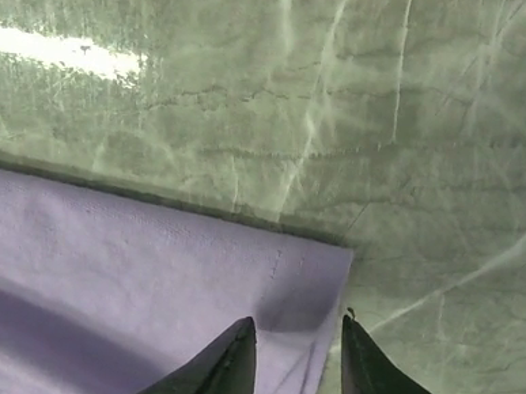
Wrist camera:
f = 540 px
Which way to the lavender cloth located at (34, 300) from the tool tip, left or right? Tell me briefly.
Compared with the jaws, the lavender cloth located at (34, 300) is off to the left.
